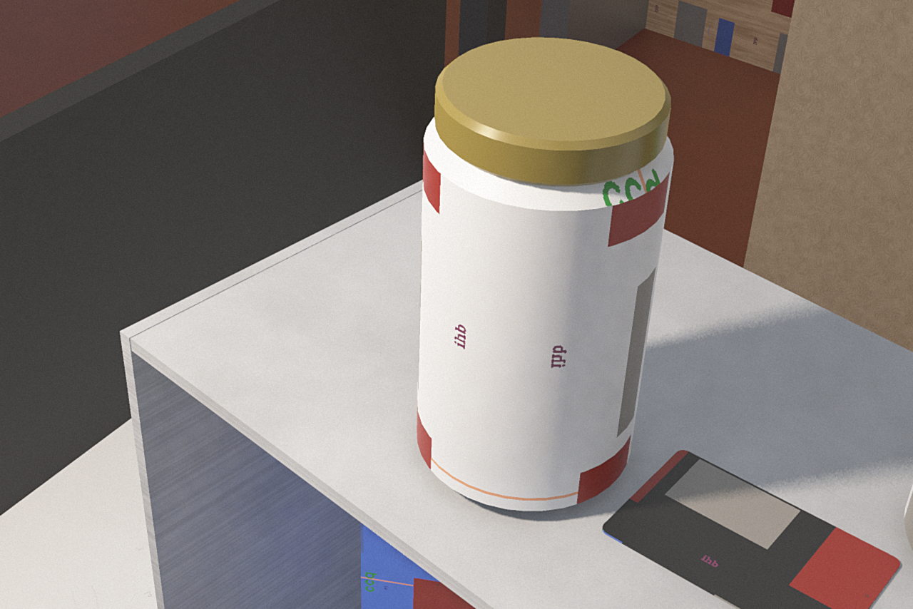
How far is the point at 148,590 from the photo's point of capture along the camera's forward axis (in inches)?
30.87

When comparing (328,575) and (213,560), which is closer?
(213,560)

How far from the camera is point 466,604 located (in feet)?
2.02

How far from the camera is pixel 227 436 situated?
614mm

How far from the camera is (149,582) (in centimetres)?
78.9

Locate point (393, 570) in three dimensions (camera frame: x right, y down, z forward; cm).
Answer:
(-2.8, 11.8, 61.0)

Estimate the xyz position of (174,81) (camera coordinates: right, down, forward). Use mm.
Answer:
(-168, -133, 821)

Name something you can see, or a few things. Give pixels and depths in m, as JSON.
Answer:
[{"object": "jar", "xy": [538, 267], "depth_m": 0.406}]

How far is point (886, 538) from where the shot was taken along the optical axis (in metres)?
0.47

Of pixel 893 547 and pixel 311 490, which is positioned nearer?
pixel 893 547

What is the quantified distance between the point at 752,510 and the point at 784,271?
137.4 cm

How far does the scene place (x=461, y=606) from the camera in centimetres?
61.6

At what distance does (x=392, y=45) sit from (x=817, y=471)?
0.60 metres

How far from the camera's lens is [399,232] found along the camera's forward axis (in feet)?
2.01

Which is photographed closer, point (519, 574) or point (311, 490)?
point (519, 574)

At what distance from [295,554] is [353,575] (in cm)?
5.9

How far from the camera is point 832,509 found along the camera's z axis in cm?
47.9
